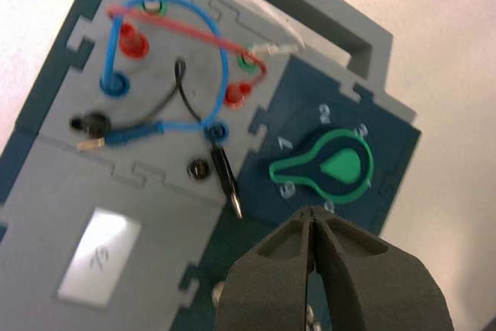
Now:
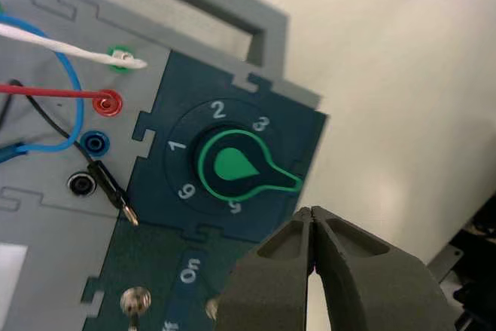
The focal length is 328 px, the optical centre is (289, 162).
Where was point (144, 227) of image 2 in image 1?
[246, 220]
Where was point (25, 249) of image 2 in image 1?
[140, 227]
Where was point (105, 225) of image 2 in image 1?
[212, 214]
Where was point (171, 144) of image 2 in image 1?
[279, 140]
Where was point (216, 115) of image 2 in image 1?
[322, 118]
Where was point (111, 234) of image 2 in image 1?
[215, 222]
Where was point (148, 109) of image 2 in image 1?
[265, 106]
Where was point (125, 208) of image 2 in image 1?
[233, 197]
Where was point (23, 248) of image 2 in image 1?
[139, 226]
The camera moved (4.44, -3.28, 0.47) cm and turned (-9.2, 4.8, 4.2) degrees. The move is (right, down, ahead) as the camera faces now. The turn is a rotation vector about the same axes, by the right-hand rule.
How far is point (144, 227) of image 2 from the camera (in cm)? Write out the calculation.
Same point in image 1: (246, 220)
Lens distortion: small
With the camera's turn undone = (246, 220) rotated by (9.2, -4.8, -4.2) degrees = (221, 171)
Parallax in x = 221 − 144 = 77 px
Pixels from centre = 221 − 289 = -68 px
Depth = (focal length × move right − pixels from centre × move ahead) / parallax = (328 × 4.44 − (-68) × 0.47) / 77 = (1456.32 − (-31.96)) / 77 = 1488.28 / 77 = 19.3 cm
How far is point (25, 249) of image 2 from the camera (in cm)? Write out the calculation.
Same point in image 1: (140, 227)
Lens distortion: small
With the camera's turn undone = (140, 227) rotated by (9.2, -4.8, -4.2) degrees = (113, 187)
Parallax in x = 113 − 25 = 88 px
Pixels from centre = 113 − 289 = -176 px
Depth = (focal length × move right − pixels from centre × move ahead) / parallax = (328 × 4.44 − (-176) × 0.47) / 88 = (1456.32 − (-82.72)) / 88 = 1539.04 / 88 = 17.5 cm
